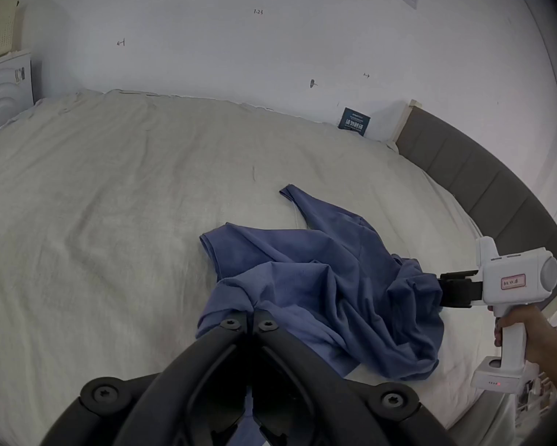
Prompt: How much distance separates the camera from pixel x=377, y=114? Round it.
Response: 41 in

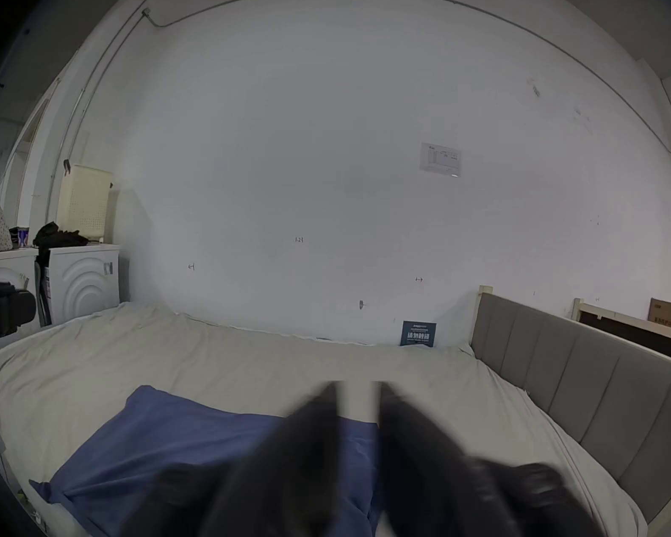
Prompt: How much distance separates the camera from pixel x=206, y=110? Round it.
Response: 46 in

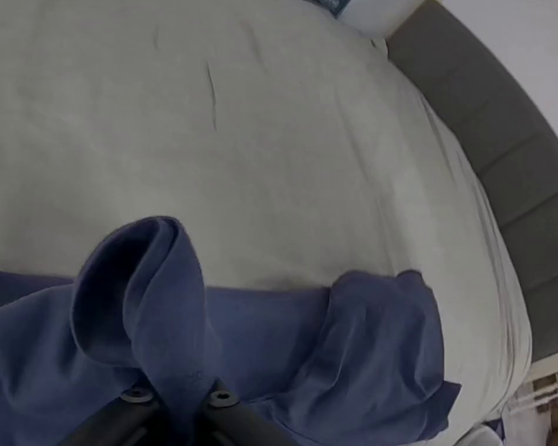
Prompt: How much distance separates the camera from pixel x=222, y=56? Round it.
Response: 15 in

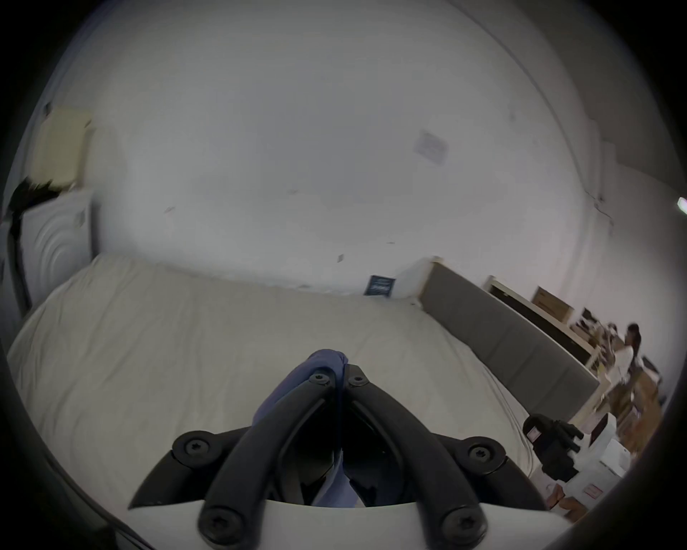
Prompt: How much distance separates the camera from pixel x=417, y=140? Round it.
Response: 38 in

